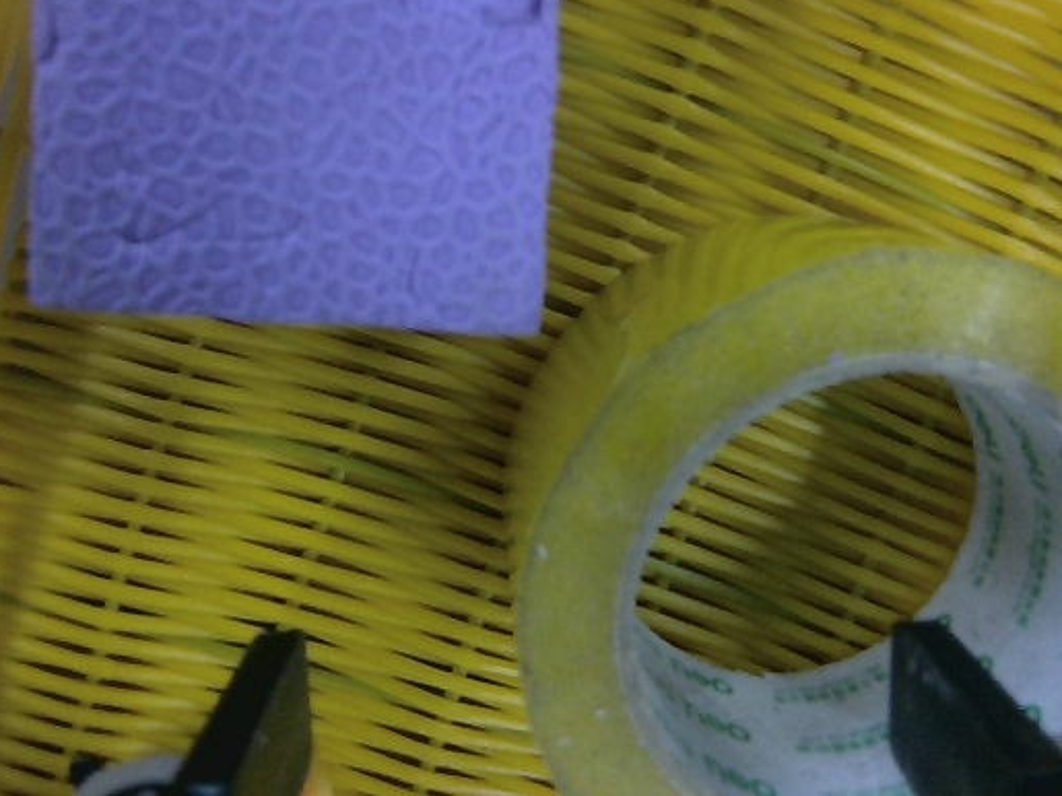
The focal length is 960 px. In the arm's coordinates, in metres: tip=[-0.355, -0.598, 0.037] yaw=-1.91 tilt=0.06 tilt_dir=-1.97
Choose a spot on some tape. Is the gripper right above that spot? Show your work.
Tape: pixel (745, 320)
Where the gripper would land: (592, 646)
Gap right in the image ~ 0.019 m
Gap up in the image ~ 0.058 m
Image right, in the arm's axes = (cos(yaw), sin(yaw)) = (cos(-1.91), sin(-1.91)) = (-0.333, -0.943)
Image up, in the arm's axes = (-sin(yaw), cos(yaw)) = (0.943, -0.333)
Move = gap right * image right + gap up * image up = 0.019 * (-0.333, -0.943) + 0.058 * (0.943, -0.333) = (0.048, -0.037) m
New position = tip + move = (-0.355, -0.598) + (0.048, -0.037) = (-0.307, -0.635) m
Distance to move = sqrt(0.048**2 + (-0.037)**2) = 0.061 m
Lined up (within 0.02 m)? 0.061 >= 0.02, so no
